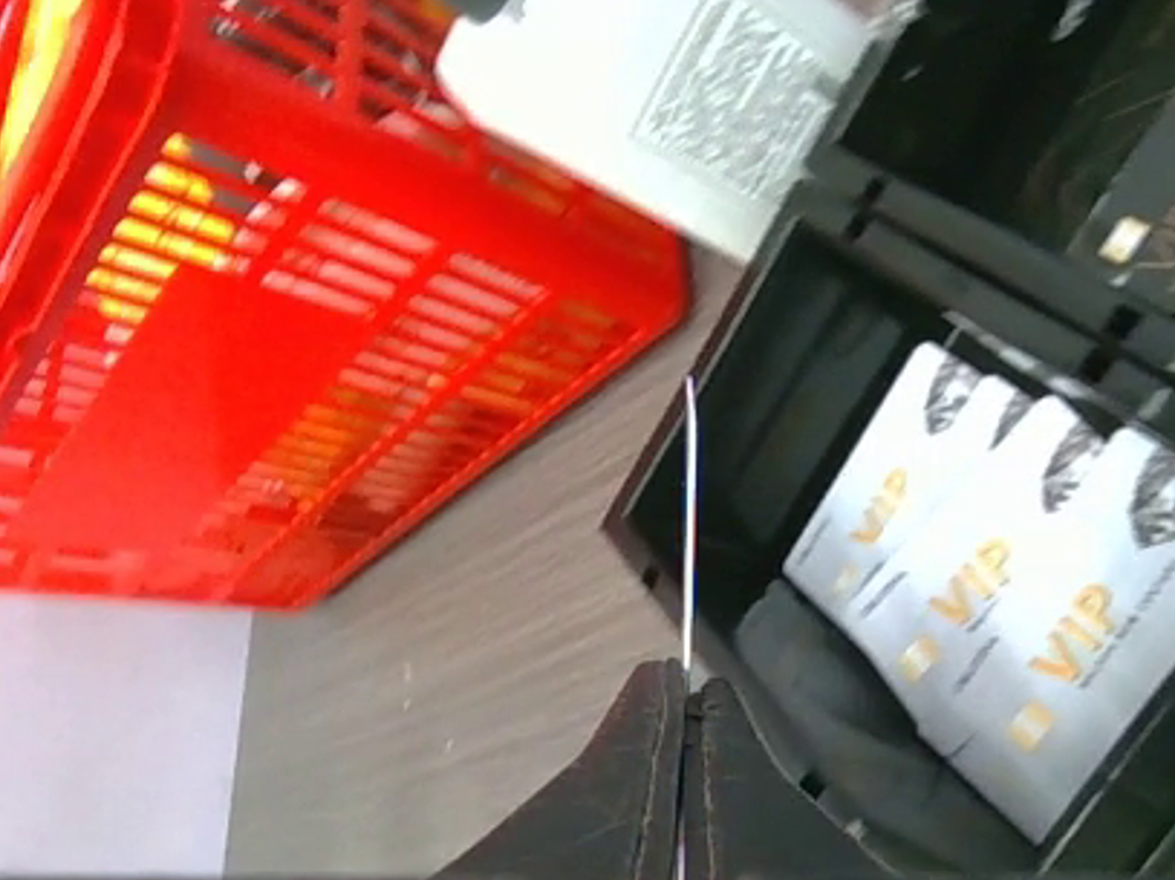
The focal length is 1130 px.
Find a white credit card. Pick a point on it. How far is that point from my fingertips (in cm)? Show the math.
Where the fingertips would meet: at (681, 706), depth ≈ 14.9 cm
White credit card: at (945, 414), depth ≈ 33.0 cm
Forward = object depth - fingertip depth = 33.0 - 14.9 = 18.1 cm
Right of the fingertips ≈ 7.3 cm
Down from the fingertips ≈ -6.3 cm
Straight-line distance = sqrt(forward^2 + right^2 + down^2) = sqrt(18.1^2 + 7.3^2 + (-6.3)^2) = 20.5 cm
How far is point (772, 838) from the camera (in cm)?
9.1
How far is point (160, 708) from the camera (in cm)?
78.9
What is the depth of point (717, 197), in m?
0.320
